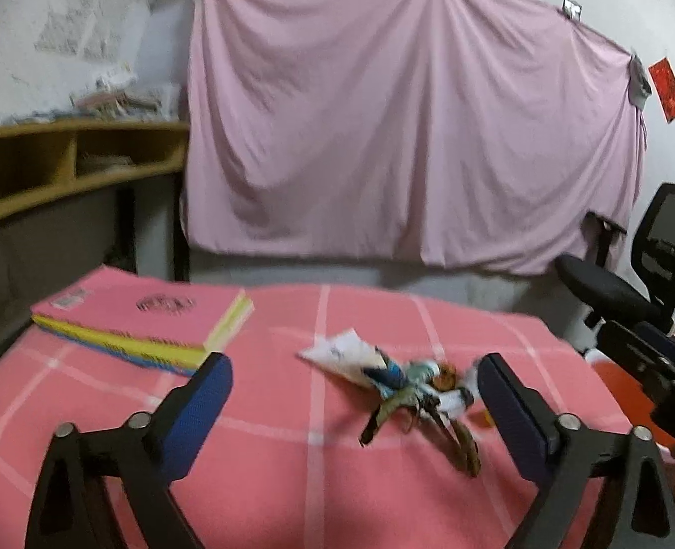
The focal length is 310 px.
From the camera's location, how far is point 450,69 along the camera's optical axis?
78.3cm

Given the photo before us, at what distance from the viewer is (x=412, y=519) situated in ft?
0.377

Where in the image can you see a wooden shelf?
(51, 163)

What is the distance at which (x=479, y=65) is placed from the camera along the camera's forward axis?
2.524 ft

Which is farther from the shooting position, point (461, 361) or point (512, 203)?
point (512, 203)

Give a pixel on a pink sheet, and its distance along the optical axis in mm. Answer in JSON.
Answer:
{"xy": [400, 123], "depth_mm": 860}

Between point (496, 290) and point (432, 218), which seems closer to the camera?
point (432, 218)

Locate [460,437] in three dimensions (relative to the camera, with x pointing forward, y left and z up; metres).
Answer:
(0.157, -0.073, -0.100)

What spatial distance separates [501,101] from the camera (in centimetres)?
81.0

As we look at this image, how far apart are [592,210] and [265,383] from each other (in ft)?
4.425

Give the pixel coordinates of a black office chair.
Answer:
(649,273)

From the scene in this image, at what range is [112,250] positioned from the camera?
1.011 metres

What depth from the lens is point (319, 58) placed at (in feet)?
2.613

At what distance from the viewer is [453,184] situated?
3.023 ft

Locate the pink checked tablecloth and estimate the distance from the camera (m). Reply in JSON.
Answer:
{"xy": [270, 497], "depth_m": 0.120}

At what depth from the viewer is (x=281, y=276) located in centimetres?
110.4

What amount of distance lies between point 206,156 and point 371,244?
0.628 meters

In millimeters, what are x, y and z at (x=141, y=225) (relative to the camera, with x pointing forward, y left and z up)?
(1042, 795, 193)

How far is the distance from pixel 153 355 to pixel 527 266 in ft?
3.921

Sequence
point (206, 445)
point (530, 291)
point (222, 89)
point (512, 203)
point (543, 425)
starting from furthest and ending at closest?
point (530, 291) > point (512, 203) > point (222, 89) > point (206, 445) > point (543, 425)

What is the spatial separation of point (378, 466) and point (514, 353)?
0.186 metres
